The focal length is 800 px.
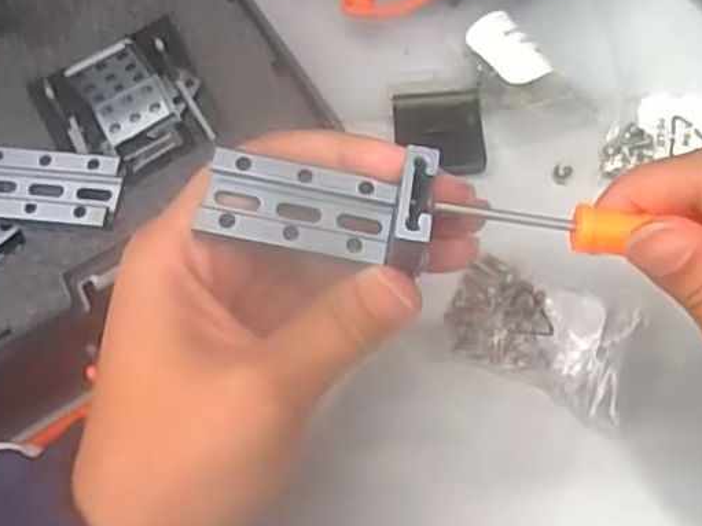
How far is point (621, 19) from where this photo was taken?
0.348 metres

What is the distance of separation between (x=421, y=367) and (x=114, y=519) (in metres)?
0.131

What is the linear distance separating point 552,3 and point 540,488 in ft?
0.688

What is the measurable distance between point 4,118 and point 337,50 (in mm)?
148

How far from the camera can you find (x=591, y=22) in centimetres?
34.9

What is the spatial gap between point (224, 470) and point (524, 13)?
0.249m

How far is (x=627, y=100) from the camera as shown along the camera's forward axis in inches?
13.04

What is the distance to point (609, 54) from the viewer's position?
1.128 ft

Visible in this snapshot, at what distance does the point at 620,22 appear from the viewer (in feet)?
1.141

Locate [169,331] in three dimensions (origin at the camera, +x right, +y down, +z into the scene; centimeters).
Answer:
(-4.4, 1.6, 20.6)

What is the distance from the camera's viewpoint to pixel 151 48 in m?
0.284

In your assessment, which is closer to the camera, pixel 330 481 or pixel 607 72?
pixel 330 481

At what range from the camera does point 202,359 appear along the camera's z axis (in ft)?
0.661

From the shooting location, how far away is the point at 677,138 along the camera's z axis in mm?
323

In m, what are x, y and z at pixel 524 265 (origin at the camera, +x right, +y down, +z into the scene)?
(0.069, 0.000, 0.314)

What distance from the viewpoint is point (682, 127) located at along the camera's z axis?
324 mm

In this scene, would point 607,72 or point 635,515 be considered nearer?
point 635,515

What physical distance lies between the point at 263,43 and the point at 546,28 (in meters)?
0.144

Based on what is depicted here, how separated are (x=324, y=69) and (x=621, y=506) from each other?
21.5 cm

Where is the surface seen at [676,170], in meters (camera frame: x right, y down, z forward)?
(0.081, -0.023, 0.192)
